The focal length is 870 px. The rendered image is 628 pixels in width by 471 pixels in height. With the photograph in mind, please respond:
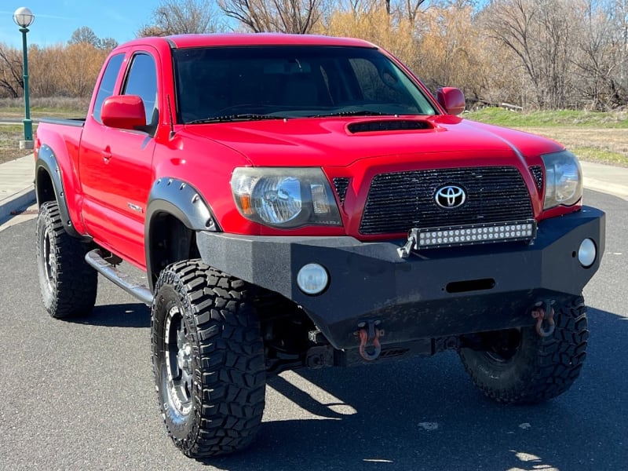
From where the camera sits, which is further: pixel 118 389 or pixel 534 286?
pixel 118 389

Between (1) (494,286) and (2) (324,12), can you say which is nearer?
(1) (494,286)

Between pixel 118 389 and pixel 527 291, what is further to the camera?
pixel 118 389

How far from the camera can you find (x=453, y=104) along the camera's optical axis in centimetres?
534

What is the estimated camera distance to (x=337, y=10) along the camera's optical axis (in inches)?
1826

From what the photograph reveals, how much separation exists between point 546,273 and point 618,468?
922 mm

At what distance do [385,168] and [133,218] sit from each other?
179 centimetres

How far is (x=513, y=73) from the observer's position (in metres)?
44.1

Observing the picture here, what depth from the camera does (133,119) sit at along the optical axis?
455 centimetres

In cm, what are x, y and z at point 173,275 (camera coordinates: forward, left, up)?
(393, 64, -18)

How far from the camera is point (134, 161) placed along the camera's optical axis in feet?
15.6

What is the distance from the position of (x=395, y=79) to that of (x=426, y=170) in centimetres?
182

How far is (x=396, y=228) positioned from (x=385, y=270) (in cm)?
24

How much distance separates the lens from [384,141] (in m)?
3.83

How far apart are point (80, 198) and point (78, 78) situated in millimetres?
59922

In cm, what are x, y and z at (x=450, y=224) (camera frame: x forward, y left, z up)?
(371, -58, 5)

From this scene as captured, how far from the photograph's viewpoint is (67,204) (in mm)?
6172

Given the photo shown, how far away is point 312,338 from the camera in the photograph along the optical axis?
379 centimetres

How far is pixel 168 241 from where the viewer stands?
4574 millimetres

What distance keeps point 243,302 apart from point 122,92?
7.81ft

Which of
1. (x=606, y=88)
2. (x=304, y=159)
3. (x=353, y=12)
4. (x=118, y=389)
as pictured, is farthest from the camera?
(x=353, y=12)

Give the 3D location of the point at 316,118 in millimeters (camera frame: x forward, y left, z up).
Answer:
(4527, -14, 608)

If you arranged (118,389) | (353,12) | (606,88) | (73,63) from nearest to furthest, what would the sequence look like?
(118,389) → (606,88) → (353,12) → (73,63)
